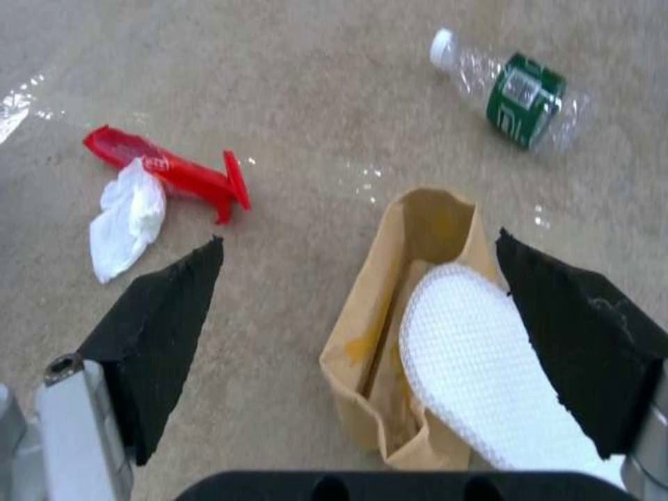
| pixel (475,261) camera distance (inches) | 10.3 |
| closest between the white slipper at (472,369) and pixel (208,110) | white slipper at (472,369) |
| pixel (169,451) depth (inches) | 10.9 |
| line length the white slipper at (472,369) to pixel (208,110) (inches) | 15.5 |
| farther from camera (pixel (358,375) vs pixel (67,238)) | pixel (67,238) |
| distance from camera to pixel (157,248) (inches) | 14.3 |
| lens-to-pixel (10,256) distance (inches) | 14.5 |
